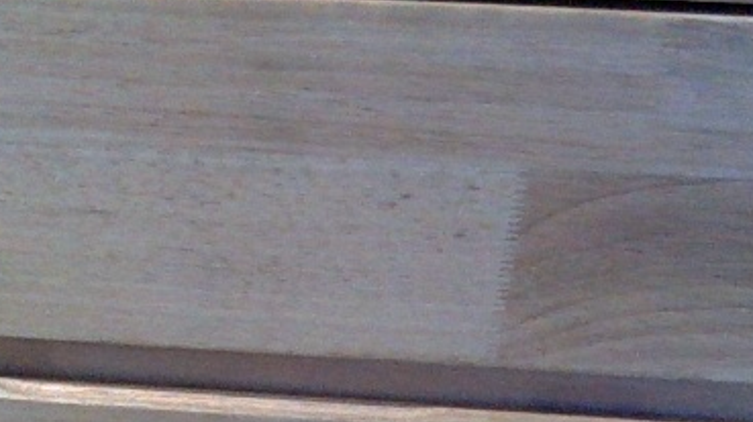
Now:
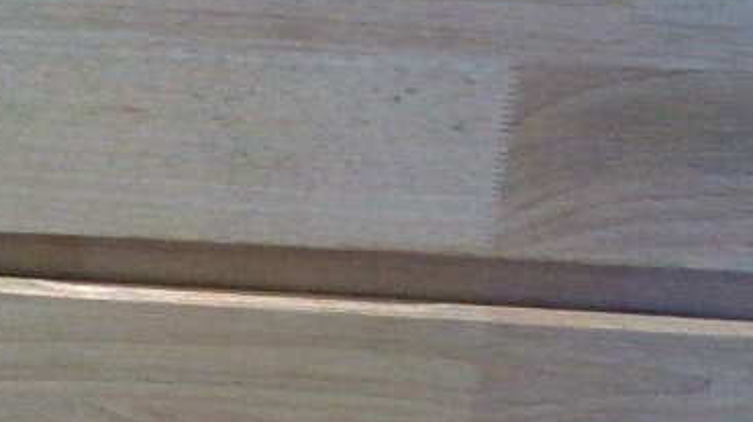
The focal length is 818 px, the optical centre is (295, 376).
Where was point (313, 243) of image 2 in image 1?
[299, 350]
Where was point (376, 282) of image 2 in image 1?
[368, 385]
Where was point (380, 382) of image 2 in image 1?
out of view
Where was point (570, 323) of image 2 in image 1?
out of view
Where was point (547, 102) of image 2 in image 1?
[559, 210]
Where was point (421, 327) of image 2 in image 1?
out of view
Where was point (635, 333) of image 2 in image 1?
out of view
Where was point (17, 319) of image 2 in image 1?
out of view
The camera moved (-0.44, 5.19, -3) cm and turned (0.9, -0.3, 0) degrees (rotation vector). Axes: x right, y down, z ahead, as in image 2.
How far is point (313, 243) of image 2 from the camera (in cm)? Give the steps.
Match in image 1: (299, 350)
Lens distortion: small
Without the rotation = (299, 350) rotated by (-0.9, 0.3, 0) degrees = (303, 363)
Parallax in y = 363 - 243 = 120 px
Pixels from centre = 363 - 376 = -13 px
Depth = (focal length * move down - pixels from centre * move ahead) / parallax = (818 * 5.19 - (-13) * (-3)) / 120 = (4245.42 - 39) / 120 = 4206.42 / 120 = 35.1 cm
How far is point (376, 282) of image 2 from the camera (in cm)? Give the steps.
Match in image 1: (368, 385)
Lens distortion: small
Without the rotation = (368, 385) rotated by (-0.9, 0.3, 0) degrees = (372, 398)
Parallax in y = 398 - 282 = 116 px
Pixels from centre = 398 - 376 = 22 px
Depth = (focal length * move down - pixels from centre * move ahead) / parallax = (818 * 5.19 - 22 * (-3)) / 116 = (4245.42 - (-66)) / 116 = 4311.42 / 116 = 37.2 cm
